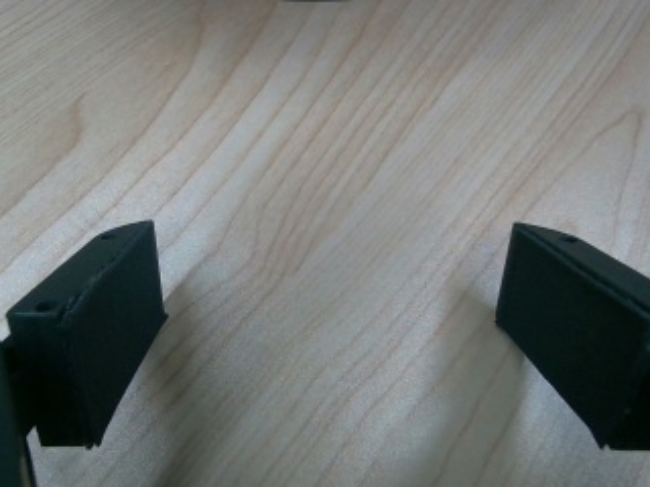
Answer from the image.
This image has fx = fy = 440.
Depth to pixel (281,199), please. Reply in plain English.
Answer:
The range from the camera to pixel (281,199) is 11.5 cm.
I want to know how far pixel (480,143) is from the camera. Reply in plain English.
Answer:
In this image, the depth of pixel (480,143) is roughly 12.7 cm.
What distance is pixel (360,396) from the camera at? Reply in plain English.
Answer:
The distance from the camera to pixel (360,396) is 9.5 cm.
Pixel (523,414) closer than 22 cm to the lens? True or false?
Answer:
True
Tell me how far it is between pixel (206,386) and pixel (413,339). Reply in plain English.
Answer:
A straight line from pixel (206,386) to pixel (413,339) would be 4.7 cm long.
